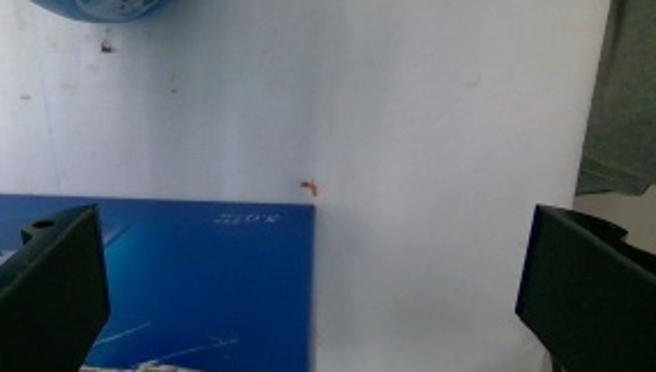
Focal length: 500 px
What is the depth separation between the point at (583, 100) and the point at (629, 51), the farther of the two? (in cm)
Around 9.3cm.
Which is the more faraway one, the point at (594, 116) or the point at (587, 51)?
The point at (594, 116).
The point at (435, 63) is how far from the camera? (in cm)
Around 27.2cm.
which is nearer, the point at (105, 70) or the point at (206, 262)
The point at (206, 262).
